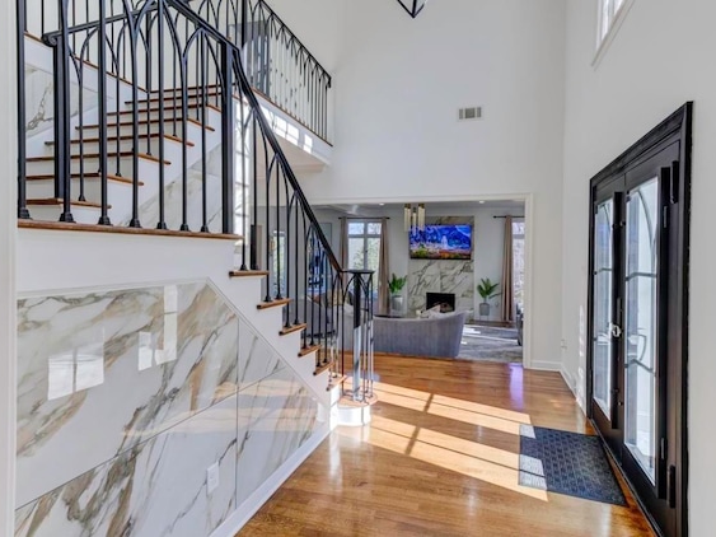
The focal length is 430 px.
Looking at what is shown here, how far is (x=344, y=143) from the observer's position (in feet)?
19.9

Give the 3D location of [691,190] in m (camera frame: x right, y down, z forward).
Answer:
(1.49, -0.35, 1.90)

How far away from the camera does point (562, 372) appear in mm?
5040

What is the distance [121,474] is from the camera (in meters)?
1.56

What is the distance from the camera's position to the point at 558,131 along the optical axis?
205 inches

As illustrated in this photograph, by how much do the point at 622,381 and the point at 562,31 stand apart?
4383 mm

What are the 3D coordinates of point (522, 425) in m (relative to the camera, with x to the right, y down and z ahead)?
(1.36, 1.30, 3.55)

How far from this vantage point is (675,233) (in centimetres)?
203

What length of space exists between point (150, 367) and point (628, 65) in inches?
128

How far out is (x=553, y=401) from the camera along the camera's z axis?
4.14 meters

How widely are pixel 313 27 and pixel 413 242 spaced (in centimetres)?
544

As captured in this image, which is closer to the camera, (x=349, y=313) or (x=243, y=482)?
(x=243, y=482)

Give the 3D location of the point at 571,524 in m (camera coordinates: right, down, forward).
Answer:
(1.13, 1.35, 2.26)

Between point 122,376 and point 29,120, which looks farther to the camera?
point 29,120

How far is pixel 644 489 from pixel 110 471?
8.67 feet

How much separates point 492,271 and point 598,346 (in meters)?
6.55

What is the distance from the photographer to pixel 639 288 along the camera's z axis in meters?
2.60

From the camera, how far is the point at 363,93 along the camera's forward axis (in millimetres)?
5992

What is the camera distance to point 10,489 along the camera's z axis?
0.68 metres

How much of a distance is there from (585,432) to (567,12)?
4686 millimetres

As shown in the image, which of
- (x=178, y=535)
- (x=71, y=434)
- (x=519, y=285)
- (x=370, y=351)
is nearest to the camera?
(x=71, y=434)

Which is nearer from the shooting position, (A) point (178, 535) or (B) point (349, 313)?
(A) point (178, 535)

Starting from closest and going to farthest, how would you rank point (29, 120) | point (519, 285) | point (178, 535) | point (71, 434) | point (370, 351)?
point (71, 434) < point (178, 535) < point (29, 120) < point (370, 351) < point (519, 285)
